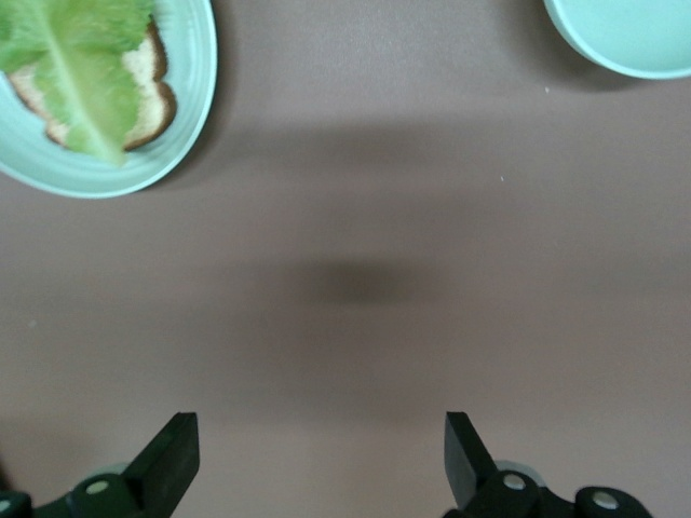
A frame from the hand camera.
depth from camera for the green bowl near x=639, y=38
Answer:
23.3 cm
how far forward along the gripper's axis is the pale green plate near x=35, y=161 relative to the finger tips
Answer:
13.7 cm
How big is the sideways gap from the hand to the pale green plate near x=35, y=161, and which way?
Answer:
Left by 21.0 cm
